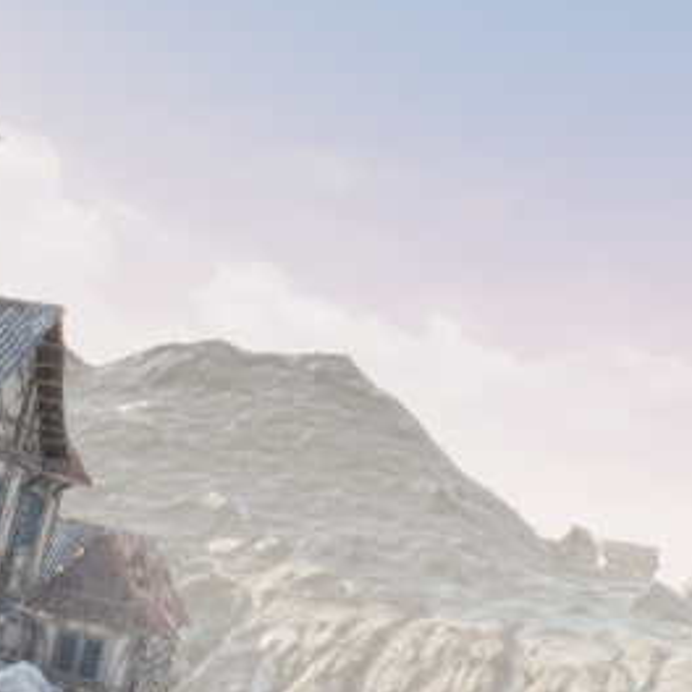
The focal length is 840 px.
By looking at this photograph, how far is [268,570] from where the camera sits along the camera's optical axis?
259 ft

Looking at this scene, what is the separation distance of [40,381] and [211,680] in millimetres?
45291

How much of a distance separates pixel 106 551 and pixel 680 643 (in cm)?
6335

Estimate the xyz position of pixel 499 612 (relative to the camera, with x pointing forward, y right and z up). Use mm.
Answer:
(80047, 13238, -23702)

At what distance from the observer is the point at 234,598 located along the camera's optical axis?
7042cm

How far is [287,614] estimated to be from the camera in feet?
229

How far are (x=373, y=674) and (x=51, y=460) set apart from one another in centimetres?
4854

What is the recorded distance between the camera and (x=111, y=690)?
1117 inches

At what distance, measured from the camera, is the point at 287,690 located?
58.3m

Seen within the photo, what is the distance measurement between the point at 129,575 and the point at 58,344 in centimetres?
1453

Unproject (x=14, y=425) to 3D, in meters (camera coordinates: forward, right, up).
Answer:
(16.96, -6.97, -1.64)

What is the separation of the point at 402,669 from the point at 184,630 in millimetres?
16007

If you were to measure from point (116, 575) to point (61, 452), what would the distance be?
12.2 m

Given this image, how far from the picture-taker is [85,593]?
29.0m

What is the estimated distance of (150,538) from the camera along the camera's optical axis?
3592cm

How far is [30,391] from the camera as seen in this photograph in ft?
57.1

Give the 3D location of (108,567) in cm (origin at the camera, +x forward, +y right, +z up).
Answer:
(2922, -844, -767)

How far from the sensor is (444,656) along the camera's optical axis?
211 ft
